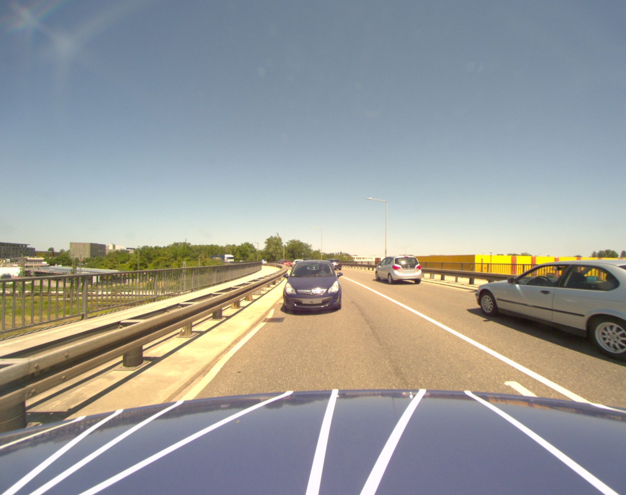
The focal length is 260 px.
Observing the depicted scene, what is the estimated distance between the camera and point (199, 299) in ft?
32.4

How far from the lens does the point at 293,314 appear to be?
6.97 meters

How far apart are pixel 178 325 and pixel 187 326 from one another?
1.13 feet

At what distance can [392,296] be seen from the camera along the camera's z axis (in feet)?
33.8

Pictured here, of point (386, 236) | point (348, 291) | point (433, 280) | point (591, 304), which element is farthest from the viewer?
point (386, 236)

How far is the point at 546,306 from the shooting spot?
165 inches

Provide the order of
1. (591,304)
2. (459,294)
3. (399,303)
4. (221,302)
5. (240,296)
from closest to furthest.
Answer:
1. (591,304)
2. (221,302)
3. (240,296)
4. (399,303)
5. (459,294)

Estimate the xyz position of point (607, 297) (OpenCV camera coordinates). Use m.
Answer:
(4.28, 0.72, 3.34)

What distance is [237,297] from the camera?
259 inches

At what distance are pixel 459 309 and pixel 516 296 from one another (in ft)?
8.50

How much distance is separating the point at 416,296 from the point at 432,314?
3468 millimetres

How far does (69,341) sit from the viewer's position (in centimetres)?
505

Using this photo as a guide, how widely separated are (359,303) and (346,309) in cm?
104

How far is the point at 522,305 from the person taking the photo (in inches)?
185

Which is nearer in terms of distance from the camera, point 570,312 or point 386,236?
point 570,312

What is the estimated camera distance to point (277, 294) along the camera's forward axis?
1153 cm

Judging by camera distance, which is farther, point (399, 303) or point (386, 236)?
point (386, 236)

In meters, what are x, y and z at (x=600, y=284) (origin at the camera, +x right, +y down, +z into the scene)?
(4.47, 0.56, 3.59)

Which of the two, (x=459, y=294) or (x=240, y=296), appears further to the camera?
(x=459, y=294)

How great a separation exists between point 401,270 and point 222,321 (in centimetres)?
914

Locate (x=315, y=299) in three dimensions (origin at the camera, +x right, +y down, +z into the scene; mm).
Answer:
(109, 1405, 6882)

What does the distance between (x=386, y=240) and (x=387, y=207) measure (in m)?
4.12

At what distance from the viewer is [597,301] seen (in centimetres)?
338
